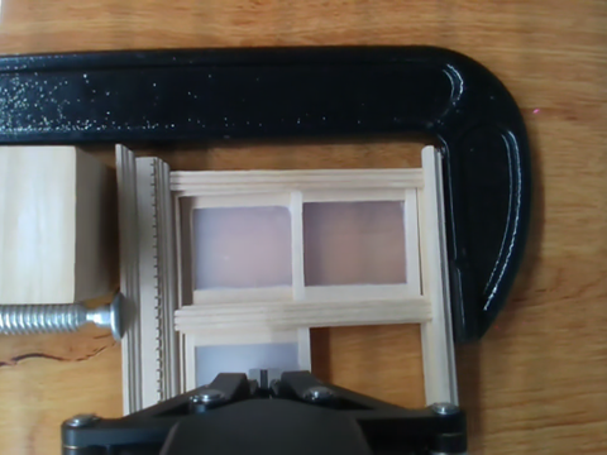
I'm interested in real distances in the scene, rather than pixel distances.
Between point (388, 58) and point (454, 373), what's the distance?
~14.9cm
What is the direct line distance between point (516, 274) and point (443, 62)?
~10.9cm
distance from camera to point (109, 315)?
~24.5cm
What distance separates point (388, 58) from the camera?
~27.4cm
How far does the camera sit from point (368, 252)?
~27.8cm
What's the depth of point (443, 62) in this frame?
~27.5cm
